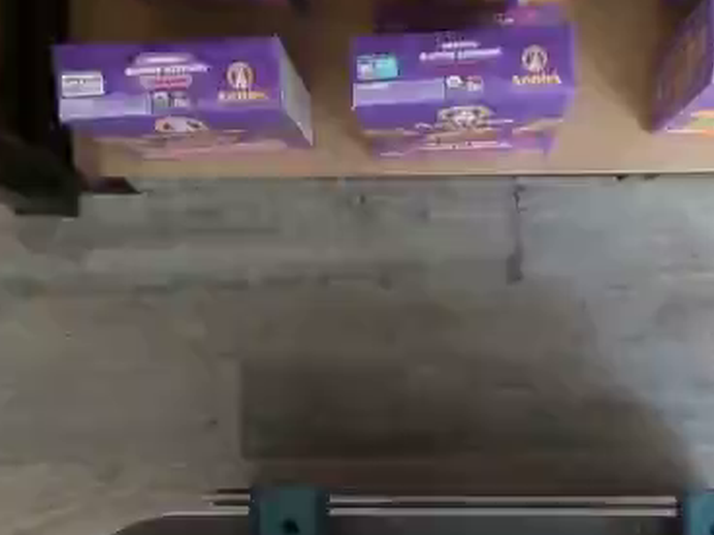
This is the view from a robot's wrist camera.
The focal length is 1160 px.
Question: Are the camera and the surface at (x=286, y=64) separated by more than 2 m? Return a boolean.
Answer: False

Question: Are the camera and the surface at (x=88, y=435) separated by more than 0.7 m? Return a boolean.
Answer: True

Question: Are the camera and the surface at (x=204, y=338) separated by more than 0.4 m? Return a boolean.
Answer: True

Question: Are the camera and the surface at (x=321, y=406) separated by more than 2 m? Return a boolean.
Answer: False

Question: Are the camera and the surface at (x=194, y=109) separated by more than 0.6 m? Return a boolean.
Answer: True

